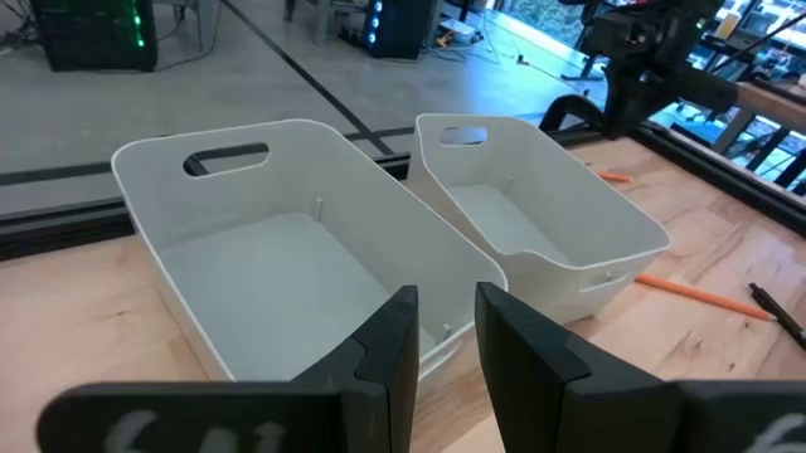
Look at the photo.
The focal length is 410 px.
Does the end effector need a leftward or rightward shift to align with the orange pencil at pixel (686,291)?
right
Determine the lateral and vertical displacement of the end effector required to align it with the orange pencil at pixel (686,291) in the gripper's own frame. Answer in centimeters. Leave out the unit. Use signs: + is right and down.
25.9, 13.3
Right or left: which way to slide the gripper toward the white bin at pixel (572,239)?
right
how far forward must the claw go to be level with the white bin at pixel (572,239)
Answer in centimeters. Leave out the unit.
26.8
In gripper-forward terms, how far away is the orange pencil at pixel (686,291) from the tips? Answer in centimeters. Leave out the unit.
25.2
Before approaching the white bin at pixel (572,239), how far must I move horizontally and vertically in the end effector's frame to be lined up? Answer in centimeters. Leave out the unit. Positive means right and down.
14.7, 8.6
